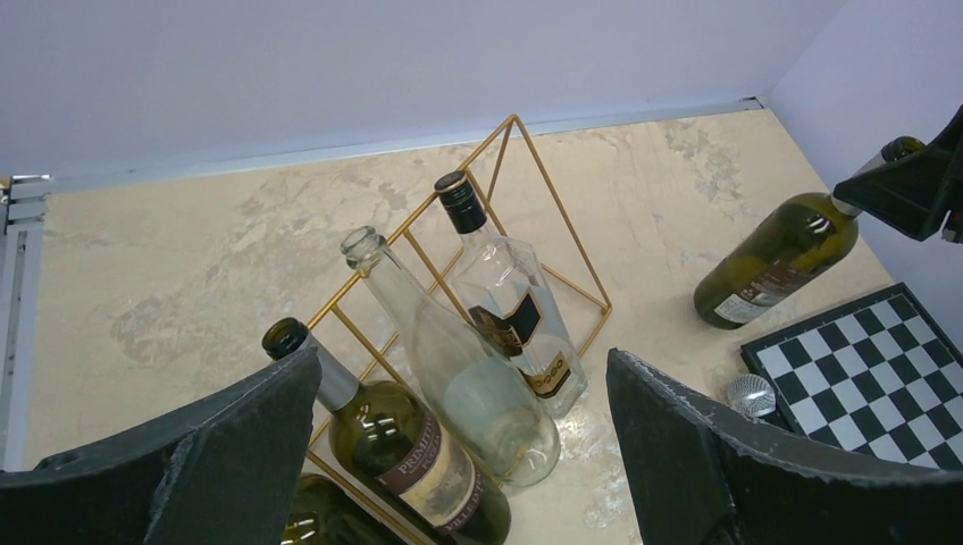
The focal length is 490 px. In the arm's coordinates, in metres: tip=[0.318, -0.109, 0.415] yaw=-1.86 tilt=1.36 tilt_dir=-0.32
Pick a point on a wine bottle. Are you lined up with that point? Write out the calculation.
Wine bottle: pixel (395, 449)
Spot straight below the gripper: (425, 473)
Gap right in the image ≈ -0.022 m
Gap up in the image ≈ 0.013 m
Image right, in the arm's axes = (cos(yaw), sin(yaw)) = (cos(-1.86), sin(-1.86)) = (-0.285, -0.958)
Image up, in the arm's axes = (-sin(yaw), cos(yaw)) = (0.958, -0.285)
Move = gap right · image right + gap up · image up = -0.022 · (-0.285, -0.958) + 0.013 · (0.958, -0.285) = (0.019, 0.017) m
Goal = tip + move = (0.318, -0.109) + (0.019, 0.017) = (0.337, -0.092) m
Distance to move = √(0.019² + 0.017²) = 0.025 m
Lined up (within 0.02 m)? 0.025 ≥ 0.02, so no
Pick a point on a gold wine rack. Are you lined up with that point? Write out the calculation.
Gold wine rack: pixel (329, 470)
Spot straight below the gripper: (425, 473)
Gap right in the image ≈ -0.069 m
Gap up in the image ≈ 0.001 m
Image right, in the arm's axes = (cos(yaw), sin(yaw)) = (cos(-1.86), sin(-1.86)) = (-0.285, -0.958)
Image up, in the arm's axes = (-sin(yaw), cos(yaw)) = (0.958, -0.285)
Move = gap right · image right + gap up · image up = -0.069 · (-0.285, -0.958) + 0.001 · (0.958, -0.285) = (0.021, 0.066) m
Goal = tip + move = (0.318, -0.109) + (0.021, 0.066) = (0.339, -0.043) m
Distance to move = √(0.021² + 0.066²) = 0.069 m
Lined up (within 0.02 m)? 0.069 ≥ 0.02, so no
